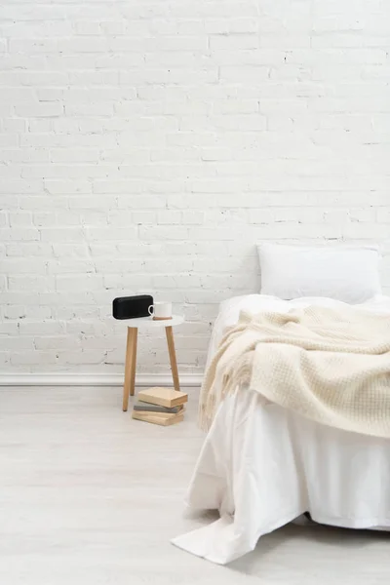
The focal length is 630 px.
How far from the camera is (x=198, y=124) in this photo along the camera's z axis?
3.82 metres

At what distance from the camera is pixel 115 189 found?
3861 millimetres

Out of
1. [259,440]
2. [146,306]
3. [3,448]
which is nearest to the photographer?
[259,440]

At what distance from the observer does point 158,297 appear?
3934 mm

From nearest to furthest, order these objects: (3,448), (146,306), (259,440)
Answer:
(259,440) → (3,448) → (146,306)

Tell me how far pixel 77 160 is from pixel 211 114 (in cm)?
86

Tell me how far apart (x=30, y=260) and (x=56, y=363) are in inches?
25.9

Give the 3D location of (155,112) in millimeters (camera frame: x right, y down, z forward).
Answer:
(-238, -1086, 3826)

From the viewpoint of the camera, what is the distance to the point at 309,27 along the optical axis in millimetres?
3775

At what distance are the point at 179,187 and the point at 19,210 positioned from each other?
993 millimetres

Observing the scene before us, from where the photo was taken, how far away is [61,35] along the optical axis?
3.81 metres

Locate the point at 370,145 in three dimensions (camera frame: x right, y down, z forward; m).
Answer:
(1.05, -0.88, 3.81)

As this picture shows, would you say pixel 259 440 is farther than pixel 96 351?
No

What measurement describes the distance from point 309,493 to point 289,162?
2394 millimetres

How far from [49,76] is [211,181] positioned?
3.83 feet

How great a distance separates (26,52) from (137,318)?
178 centimetres

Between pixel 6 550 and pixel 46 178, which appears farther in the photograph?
pixel 46 178

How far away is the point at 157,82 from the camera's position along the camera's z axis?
381 centimetres

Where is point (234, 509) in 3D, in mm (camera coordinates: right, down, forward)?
(125, 685, 2002)

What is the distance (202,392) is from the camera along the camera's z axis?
94.9 inches

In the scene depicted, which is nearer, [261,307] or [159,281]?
[261,307]

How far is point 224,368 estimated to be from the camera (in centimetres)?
213

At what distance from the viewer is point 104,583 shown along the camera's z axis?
5.49ft
